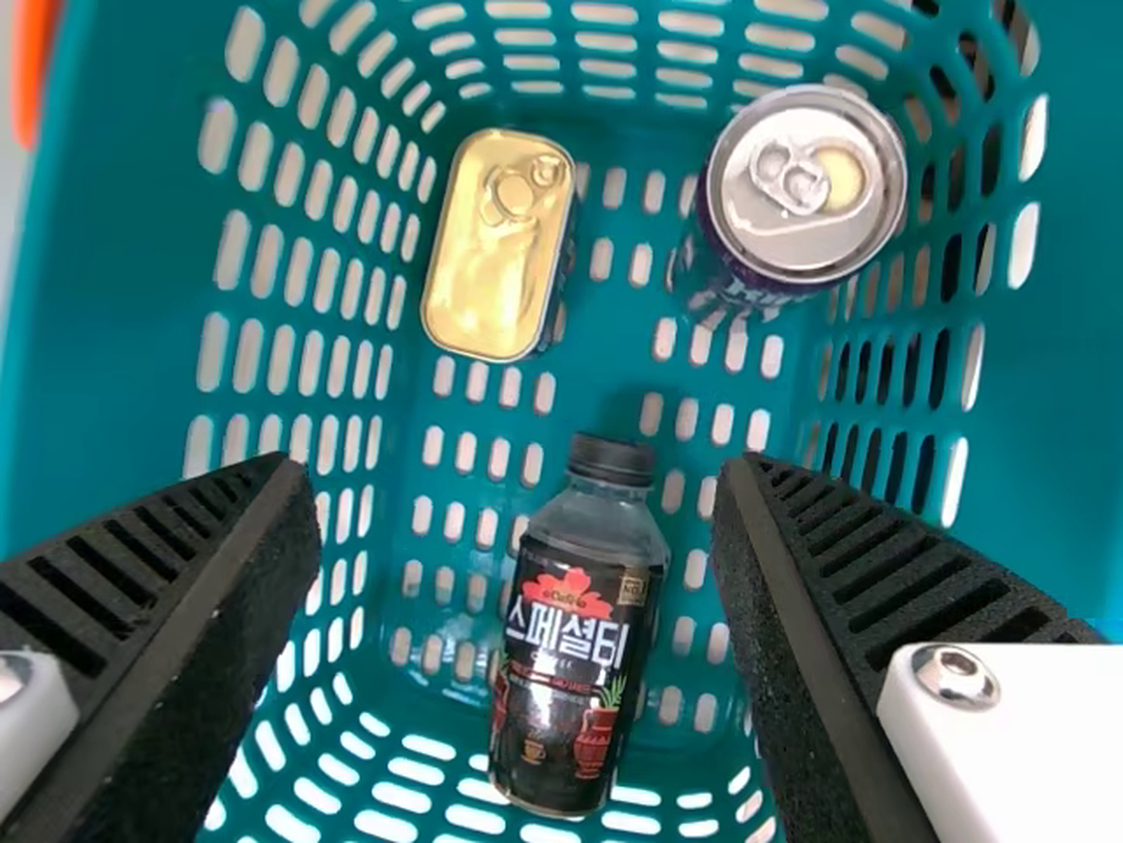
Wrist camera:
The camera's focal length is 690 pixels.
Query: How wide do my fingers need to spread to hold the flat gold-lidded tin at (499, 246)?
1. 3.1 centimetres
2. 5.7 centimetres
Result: 2
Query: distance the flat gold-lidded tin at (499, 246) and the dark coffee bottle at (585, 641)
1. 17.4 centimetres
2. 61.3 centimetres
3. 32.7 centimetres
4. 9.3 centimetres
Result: 1
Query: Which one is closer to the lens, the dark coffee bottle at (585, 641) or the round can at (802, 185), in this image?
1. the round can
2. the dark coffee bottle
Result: 1
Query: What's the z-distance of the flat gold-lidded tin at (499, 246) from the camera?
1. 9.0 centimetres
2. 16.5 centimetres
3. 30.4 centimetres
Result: 3
